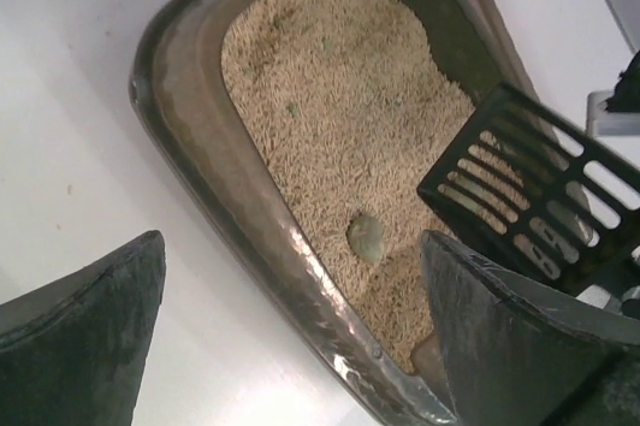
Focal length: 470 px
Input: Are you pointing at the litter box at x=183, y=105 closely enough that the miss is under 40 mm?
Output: Nope.
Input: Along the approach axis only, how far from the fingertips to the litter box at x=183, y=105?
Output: 111 mm forward.
